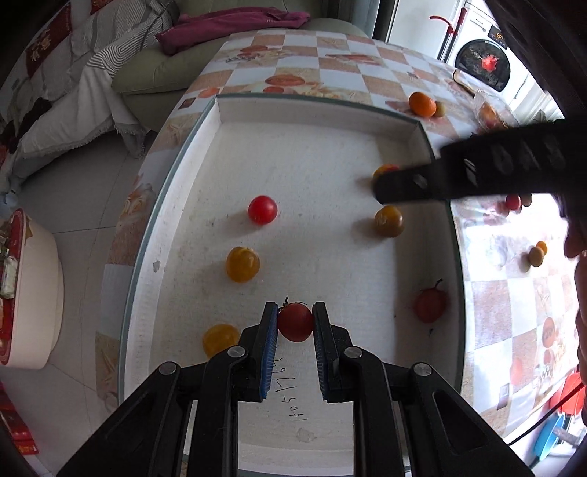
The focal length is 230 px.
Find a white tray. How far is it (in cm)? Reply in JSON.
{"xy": [316, 114], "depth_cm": 19.3}
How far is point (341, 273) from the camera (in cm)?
14.9
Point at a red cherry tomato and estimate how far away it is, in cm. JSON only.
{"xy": [295, 322], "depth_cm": 11.2}
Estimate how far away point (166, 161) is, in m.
0.188
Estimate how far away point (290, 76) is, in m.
0.249
